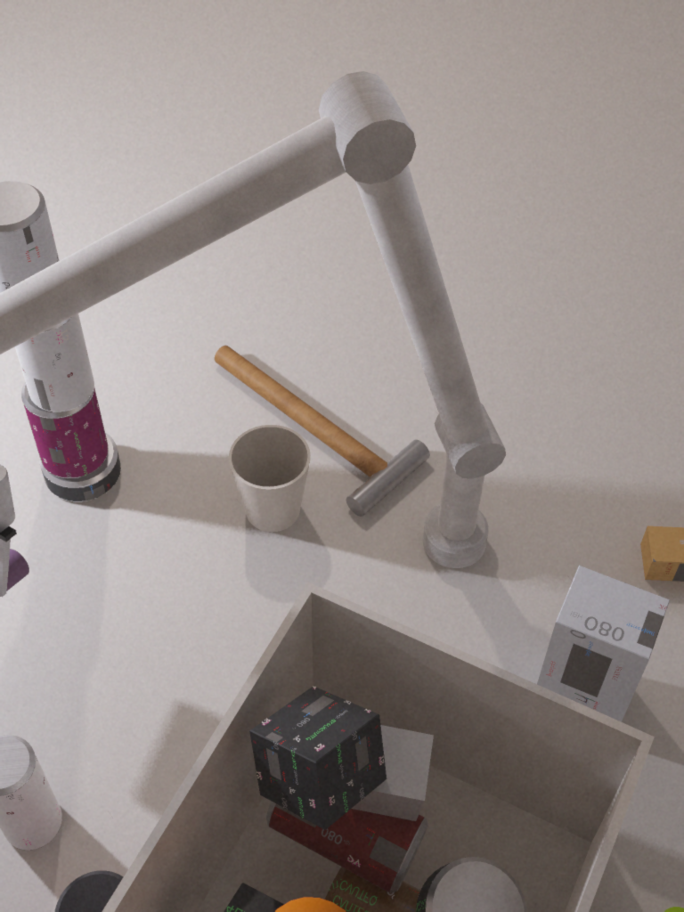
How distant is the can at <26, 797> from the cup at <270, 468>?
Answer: 44.9 centimeters
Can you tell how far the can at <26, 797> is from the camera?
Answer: 98.5 centimeters
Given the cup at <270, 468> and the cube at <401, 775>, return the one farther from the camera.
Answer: the cup
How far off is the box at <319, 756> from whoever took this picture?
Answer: 85.8 centimeters
